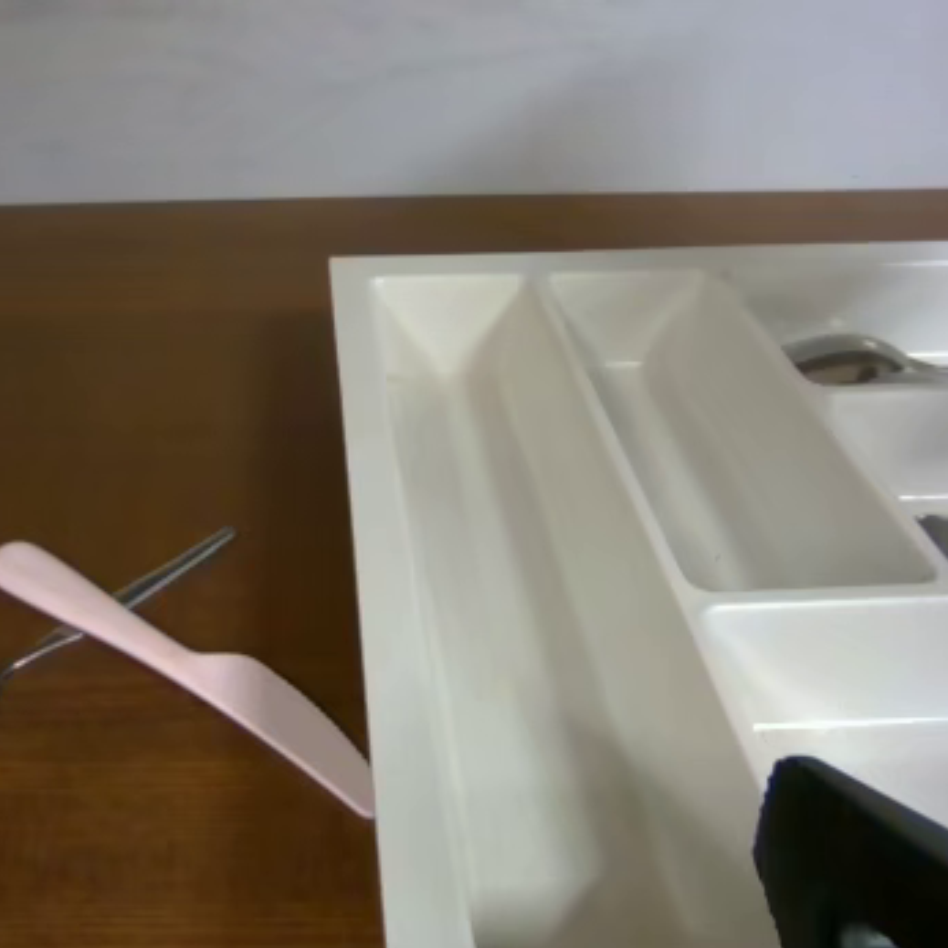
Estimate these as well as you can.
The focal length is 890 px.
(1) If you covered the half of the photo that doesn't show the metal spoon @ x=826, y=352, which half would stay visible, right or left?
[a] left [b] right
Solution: [b] right
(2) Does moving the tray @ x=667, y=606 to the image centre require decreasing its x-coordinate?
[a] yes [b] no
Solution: [a] yes
